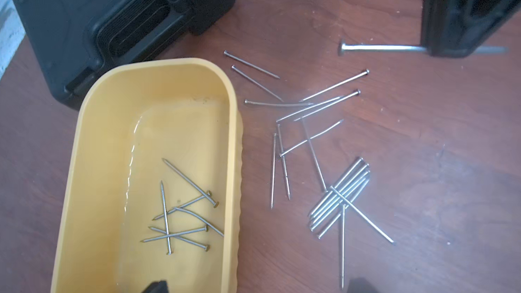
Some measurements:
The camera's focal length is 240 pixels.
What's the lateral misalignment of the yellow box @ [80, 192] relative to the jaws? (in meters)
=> Something like 0.171 meters left.
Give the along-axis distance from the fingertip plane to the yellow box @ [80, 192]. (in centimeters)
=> Around 12.5 centimeters to go.
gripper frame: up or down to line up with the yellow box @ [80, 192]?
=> It's down in the gripper's frame.
